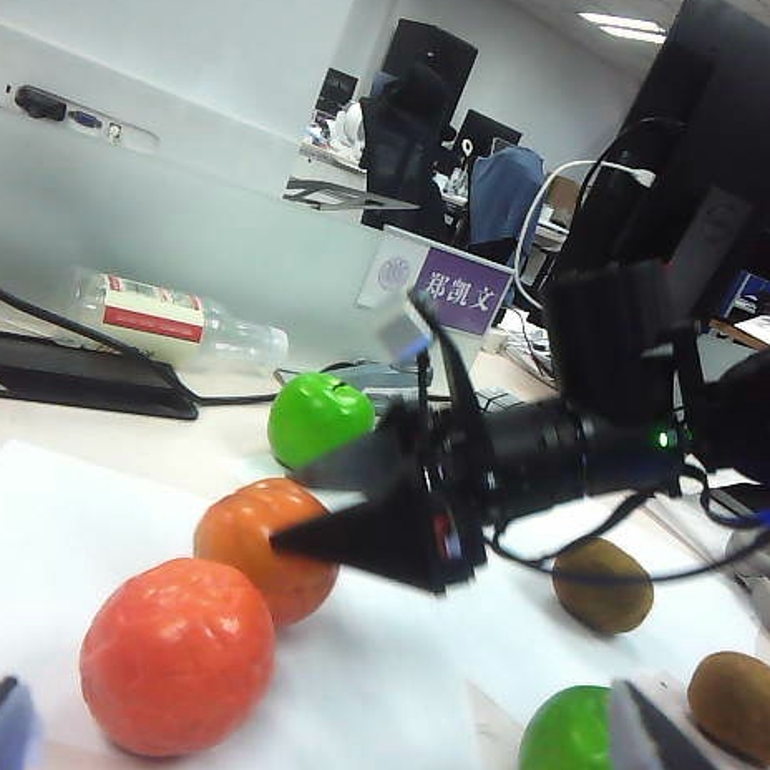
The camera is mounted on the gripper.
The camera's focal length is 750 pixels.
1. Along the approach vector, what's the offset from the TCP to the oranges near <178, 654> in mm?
136mm.
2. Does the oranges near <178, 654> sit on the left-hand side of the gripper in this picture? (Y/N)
Y.
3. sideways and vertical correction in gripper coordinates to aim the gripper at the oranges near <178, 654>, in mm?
Left by 72mm, down by 147mm.
